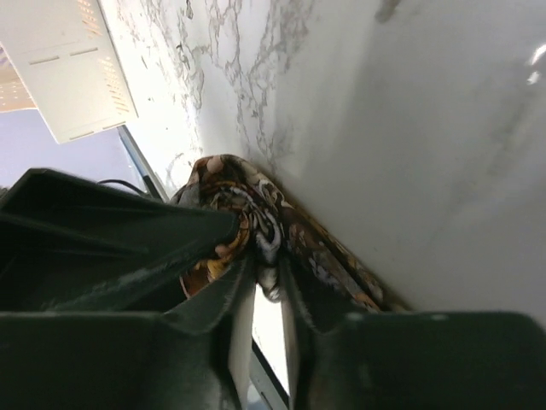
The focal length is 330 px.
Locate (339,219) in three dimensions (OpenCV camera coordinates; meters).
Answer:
(0.021, 0.004, 0.105)

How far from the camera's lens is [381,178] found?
81 millimetres

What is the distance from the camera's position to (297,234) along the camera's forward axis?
0.12 m

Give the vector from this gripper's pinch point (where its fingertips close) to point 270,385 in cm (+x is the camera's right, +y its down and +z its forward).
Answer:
(0.1, 16.5, 19.3)

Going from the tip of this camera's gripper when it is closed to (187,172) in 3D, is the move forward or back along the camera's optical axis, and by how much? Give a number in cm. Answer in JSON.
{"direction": "forward", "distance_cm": 12.5}

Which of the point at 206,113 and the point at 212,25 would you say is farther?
the point at 206,113

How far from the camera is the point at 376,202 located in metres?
0.09

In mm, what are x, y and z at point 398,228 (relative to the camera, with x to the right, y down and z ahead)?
(32, 6, 83)

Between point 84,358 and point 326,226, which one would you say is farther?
point 326,226

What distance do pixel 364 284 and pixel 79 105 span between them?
0.36 meters

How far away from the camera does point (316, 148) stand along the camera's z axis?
0.10m

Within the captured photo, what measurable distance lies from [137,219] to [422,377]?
12.0 cm

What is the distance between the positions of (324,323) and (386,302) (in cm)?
3.6

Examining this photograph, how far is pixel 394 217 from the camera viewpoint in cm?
8.2

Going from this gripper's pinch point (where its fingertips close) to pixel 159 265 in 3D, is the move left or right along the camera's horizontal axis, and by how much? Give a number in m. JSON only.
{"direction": "left", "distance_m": 0.037}

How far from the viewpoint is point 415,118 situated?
6.5 centimetres

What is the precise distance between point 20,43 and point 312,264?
33.9cm

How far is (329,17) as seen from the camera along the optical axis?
0.07 m

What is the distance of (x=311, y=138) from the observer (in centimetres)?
10.0

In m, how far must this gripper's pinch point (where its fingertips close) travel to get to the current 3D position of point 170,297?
0.05

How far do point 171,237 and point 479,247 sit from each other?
9.8 cm

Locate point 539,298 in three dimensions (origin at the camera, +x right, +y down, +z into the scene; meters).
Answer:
(0.048, 0.016, 0.059)

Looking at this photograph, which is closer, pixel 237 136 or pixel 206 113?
pixel 237 136

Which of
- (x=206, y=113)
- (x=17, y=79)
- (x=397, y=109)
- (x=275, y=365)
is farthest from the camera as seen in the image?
(x=17, y=79)

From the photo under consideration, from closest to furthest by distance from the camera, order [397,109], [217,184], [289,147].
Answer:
[397,109] → [289,147] → [217,184]

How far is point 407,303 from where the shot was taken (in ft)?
0.30

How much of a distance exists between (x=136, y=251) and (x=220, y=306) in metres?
0.05
